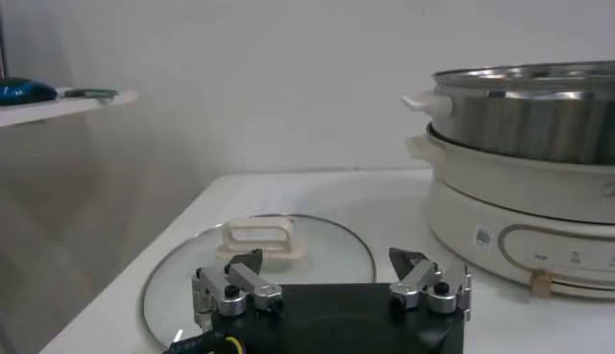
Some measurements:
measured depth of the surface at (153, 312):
344 mm
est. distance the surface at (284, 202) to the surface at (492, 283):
363 mm
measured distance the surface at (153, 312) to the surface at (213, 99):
498 mm
